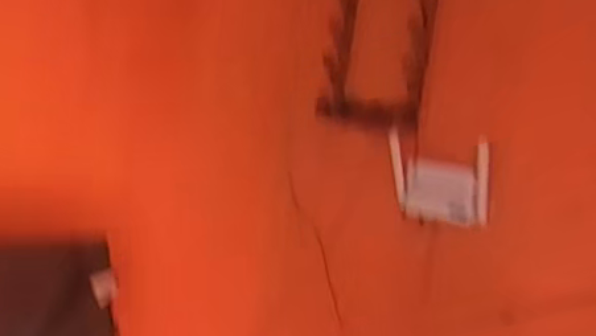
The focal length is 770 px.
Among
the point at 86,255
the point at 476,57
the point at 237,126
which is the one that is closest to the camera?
the point at 86,255

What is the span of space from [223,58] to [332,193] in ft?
1.394

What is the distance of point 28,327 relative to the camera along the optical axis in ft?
4.402

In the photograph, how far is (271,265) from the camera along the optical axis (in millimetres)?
1940

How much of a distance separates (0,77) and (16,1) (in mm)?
155

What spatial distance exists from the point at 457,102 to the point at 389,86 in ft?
0.531

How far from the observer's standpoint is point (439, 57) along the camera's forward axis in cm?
165.4

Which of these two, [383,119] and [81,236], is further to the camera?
[383,119]

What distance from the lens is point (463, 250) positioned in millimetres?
1580

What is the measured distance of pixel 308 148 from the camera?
6.062 feet

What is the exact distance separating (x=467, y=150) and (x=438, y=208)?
135mm

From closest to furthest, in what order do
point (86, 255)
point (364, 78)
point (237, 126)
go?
point (86, 255)
point (364, 78)
point (237, 126)

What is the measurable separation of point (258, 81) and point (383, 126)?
357 millimetres

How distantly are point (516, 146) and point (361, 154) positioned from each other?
0.392m

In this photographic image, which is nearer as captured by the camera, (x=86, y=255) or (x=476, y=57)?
(x=86, y=255)

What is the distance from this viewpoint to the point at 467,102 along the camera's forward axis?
1.583 meters

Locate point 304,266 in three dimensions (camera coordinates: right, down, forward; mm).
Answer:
(16, 242, 1886)

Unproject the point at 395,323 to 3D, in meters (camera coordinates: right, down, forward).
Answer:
(0.221, 0.353, 1.758)

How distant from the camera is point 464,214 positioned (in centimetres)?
157.0

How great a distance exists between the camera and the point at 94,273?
4.585 feet

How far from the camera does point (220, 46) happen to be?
1895 mm

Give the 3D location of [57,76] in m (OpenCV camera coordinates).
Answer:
(-0.509, -0.195, 1.613)
